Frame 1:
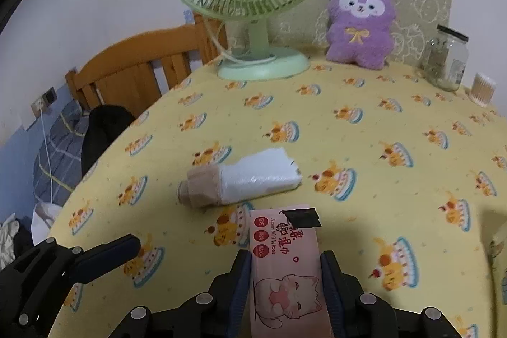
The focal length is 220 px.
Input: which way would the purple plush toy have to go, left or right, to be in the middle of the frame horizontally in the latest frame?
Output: left
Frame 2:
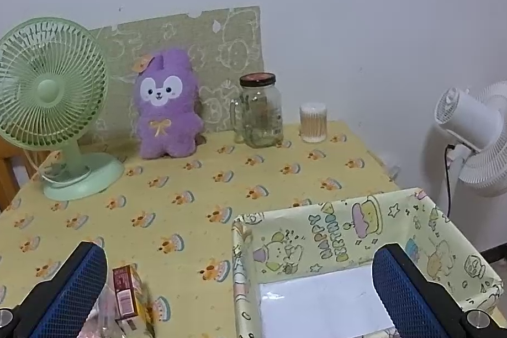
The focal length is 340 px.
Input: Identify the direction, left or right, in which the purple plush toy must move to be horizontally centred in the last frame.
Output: right
